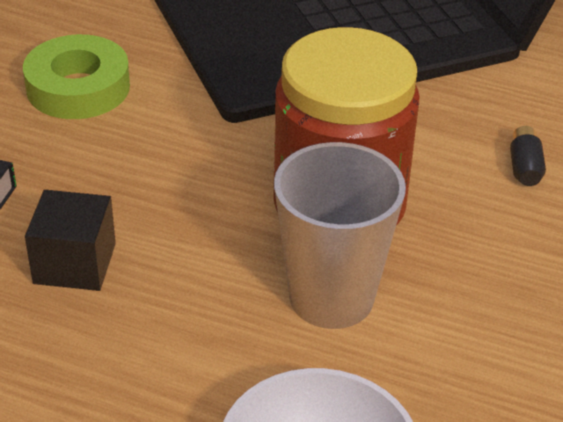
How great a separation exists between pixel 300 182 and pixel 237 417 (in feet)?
0.43

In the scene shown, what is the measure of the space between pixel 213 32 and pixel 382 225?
28.6 cm

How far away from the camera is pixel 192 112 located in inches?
30.61

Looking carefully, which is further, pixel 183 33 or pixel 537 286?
pixel 183 33

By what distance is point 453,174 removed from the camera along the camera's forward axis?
738mm

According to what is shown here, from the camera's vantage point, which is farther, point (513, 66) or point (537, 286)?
point (513, 66)

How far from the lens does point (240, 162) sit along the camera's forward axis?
742 millimetres

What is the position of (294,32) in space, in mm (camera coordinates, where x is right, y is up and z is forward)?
(9, 122, 826)

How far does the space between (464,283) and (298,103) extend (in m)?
0.14

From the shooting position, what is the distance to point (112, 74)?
77.5cm

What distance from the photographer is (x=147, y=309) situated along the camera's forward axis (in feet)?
2.13

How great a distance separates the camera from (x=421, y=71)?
0.80m

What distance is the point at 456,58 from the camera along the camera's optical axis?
2.651 ft

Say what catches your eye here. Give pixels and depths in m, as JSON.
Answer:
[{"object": "plug", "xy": [527, 156], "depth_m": 0.722}]

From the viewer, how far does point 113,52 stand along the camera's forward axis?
0.79 metres

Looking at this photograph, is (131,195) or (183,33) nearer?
(131,195)

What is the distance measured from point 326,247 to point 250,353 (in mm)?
78

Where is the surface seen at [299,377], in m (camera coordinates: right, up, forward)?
(0.009, -0.080, 0.583)
